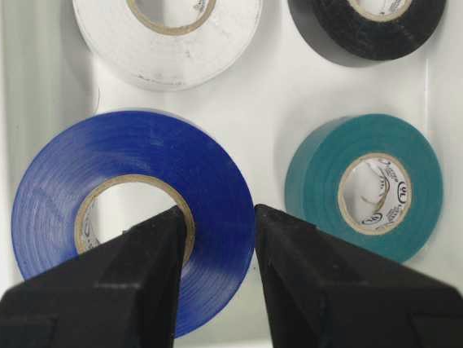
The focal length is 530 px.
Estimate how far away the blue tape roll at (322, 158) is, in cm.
24.6
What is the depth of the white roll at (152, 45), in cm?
21.8
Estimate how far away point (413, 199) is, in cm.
24.5
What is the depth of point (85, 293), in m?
0.087
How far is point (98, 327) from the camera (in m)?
0.079
